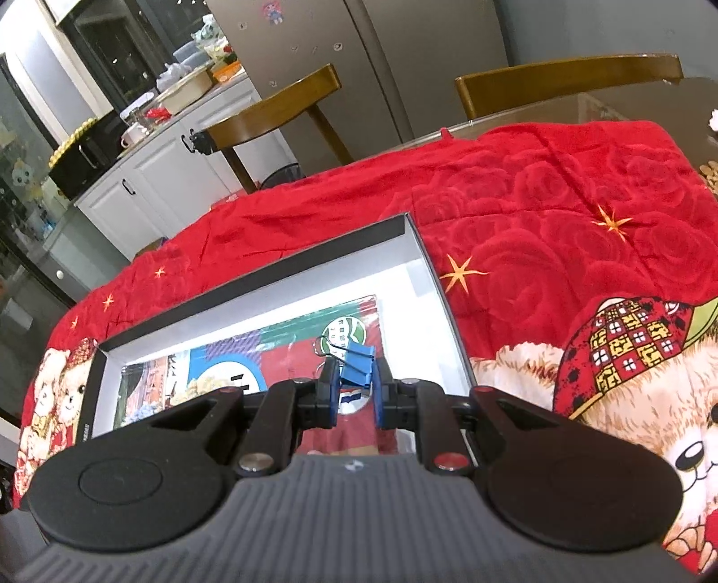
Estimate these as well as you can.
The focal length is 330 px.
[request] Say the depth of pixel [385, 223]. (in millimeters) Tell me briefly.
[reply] 205mm or so.
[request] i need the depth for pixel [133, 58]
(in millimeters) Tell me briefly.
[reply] Maybe 1348mm.
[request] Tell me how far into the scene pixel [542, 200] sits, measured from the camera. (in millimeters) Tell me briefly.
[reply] 219mm or so.
